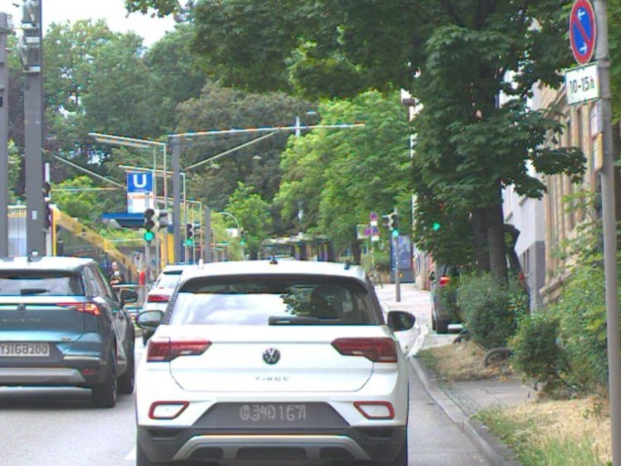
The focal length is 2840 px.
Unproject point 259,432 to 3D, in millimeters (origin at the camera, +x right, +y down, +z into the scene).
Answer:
(-309, 1209, 17321)

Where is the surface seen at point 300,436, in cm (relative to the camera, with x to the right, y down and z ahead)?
(-6, 124, 1741)

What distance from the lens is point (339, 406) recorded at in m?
17.4

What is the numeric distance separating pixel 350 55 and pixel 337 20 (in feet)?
12.9

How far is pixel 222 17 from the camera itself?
125 feet

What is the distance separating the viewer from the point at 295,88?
4270 centimetres

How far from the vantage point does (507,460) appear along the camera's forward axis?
72.6 feet

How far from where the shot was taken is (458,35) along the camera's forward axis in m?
34.6

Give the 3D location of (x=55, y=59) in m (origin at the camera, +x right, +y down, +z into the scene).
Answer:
(-4.73, -3.20, 52.67)

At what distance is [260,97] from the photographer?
4247cm

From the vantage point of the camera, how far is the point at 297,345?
687 inches

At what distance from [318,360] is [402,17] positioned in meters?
19.2

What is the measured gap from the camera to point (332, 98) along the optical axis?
44646 mm

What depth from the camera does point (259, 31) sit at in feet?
125
